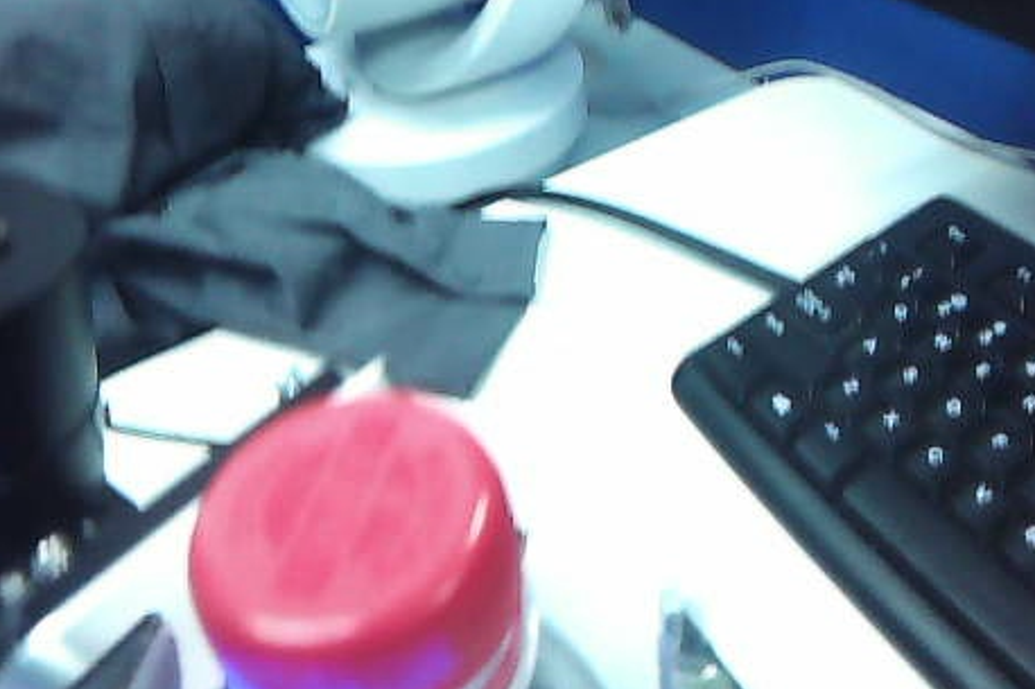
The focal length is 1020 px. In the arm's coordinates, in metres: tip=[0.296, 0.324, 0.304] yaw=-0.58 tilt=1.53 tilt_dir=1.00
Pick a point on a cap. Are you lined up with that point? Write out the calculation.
Cap: pixel (360, 565)
Going straight down, the gripper lands at: (416, 624)
Gap right in the picture ≈ -0.002 m
Gap up in the picture ≈ -0.004 m
Picture right, in the arm's axes = (cos(yaw), sin(yaw)) = (cos(-0.58), sin(-0.58)) = (0.836, -0.548)
Picture up, in the arm's axes = (-sin(yaw), cos(yaw)) = (0.548, 0.836)
Move = gap right × picture right + gap up × picture up = -0.002 × (0.836, -0.548) + (-0.004) × (0.548, 0.836) = (-0.004, -0.002) m
New position = tip + move = (0.296, 0.324) + (-0.004, -0.002) = (0.292, 0.322) m
Distance to move = √((-0.004)² + (-0.002)²) = 0.004 m
Lined up (within 0.02 m)? 0.004 < 0.02, so yes
